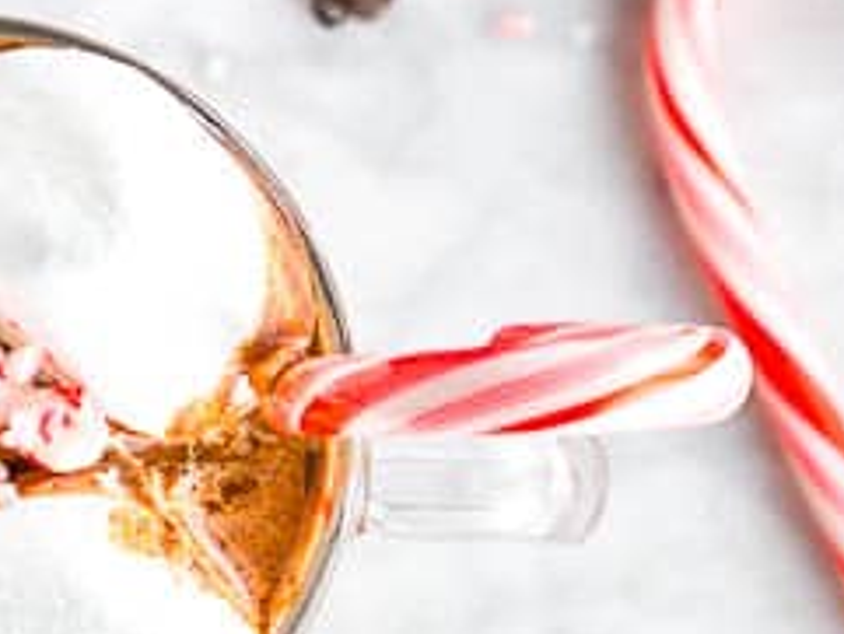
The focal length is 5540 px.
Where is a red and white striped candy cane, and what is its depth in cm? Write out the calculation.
Location: (523, 383)
Opposite edges: (264, 401), (751, 369)
Size in pixels = sqrt((751 - 264)**2 + (401 - 369)**2) = 488 px
Real size ~ 4.8 cm
Depth = focal length * real size / size in pixels = 5540 * 4.8 / 488 = 54.5 cm
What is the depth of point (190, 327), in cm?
55.9
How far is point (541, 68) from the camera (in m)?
0.634
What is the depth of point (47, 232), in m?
0.555
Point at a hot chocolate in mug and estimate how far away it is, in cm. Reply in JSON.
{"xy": [12, 422], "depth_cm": 56.2}
